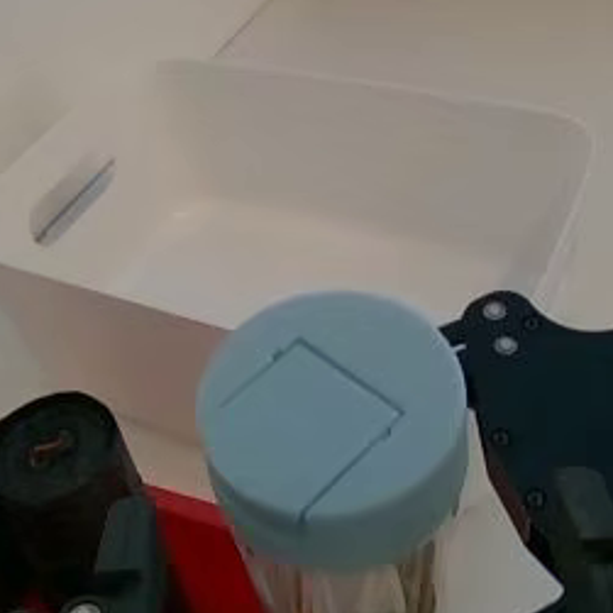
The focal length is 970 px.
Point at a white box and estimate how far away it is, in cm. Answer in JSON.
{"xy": [218, 189], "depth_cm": 64.6}
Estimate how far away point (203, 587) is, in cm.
41.5
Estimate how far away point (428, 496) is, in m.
0.17
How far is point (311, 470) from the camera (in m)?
0.16
